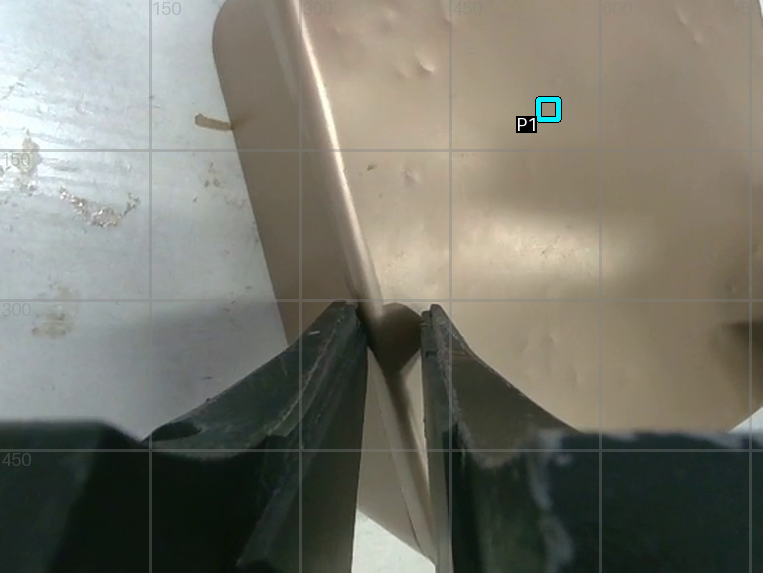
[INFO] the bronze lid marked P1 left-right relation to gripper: Right
